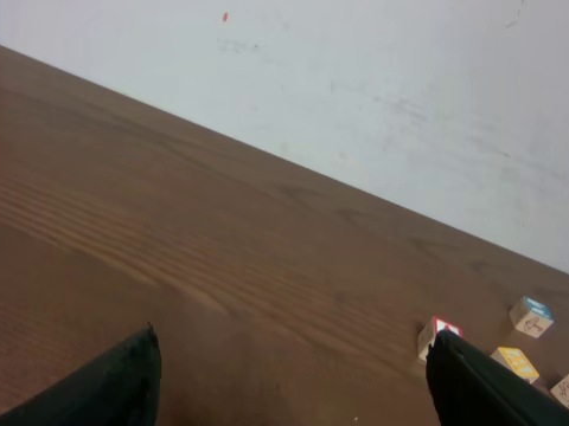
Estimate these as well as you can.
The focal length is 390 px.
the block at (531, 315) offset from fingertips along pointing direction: 27 cm.
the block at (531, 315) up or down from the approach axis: Down.
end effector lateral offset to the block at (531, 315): Right 27 cm.
